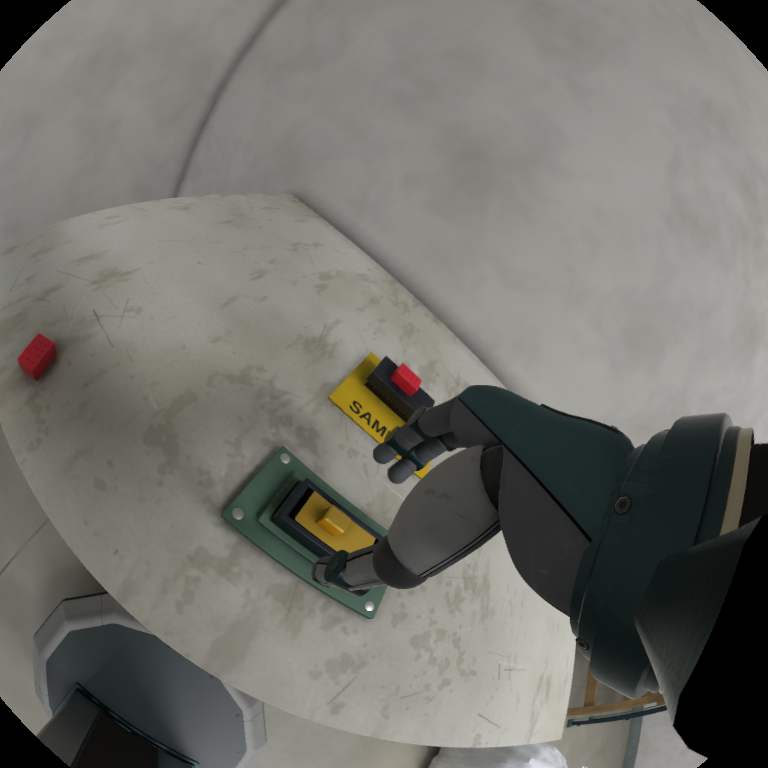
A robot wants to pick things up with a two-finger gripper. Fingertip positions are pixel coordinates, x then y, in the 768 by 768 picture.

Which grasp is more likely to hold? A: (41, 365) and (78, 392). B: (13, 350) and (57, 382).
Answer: B

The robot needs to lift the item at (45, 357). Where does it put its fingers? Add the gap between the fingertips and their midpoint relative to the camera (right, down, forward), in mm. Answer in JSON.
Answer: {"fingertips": [[12, 387], [66, 338]], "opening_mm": 62, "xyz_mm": [-251, -16, 111]}

